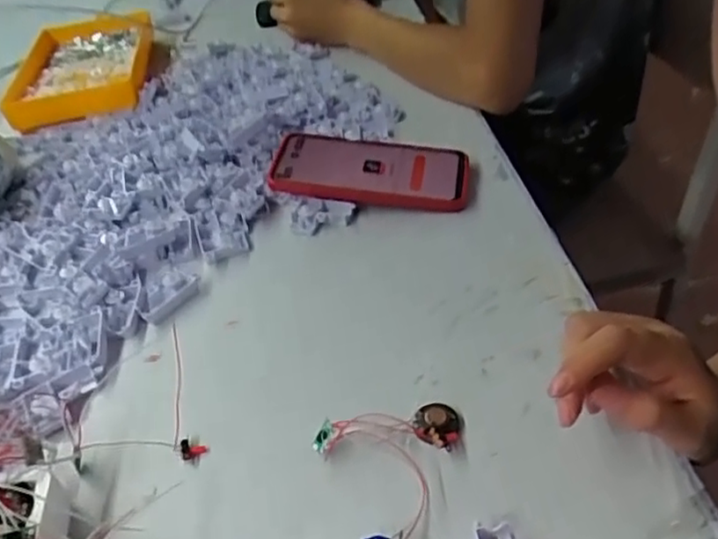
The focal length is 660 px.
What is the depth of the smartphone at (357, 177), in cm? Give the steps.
Opposite edges: (271, 163), (469, 184)
Real span parallel to the image plane ≈ 17.1 cm
Span in pixels = √((469 - 271)² + (184 - 163)²) = 199 px
Depth = focal length × real span / span in pixels = 660 × 17.1 / 199 = 56.7 cm
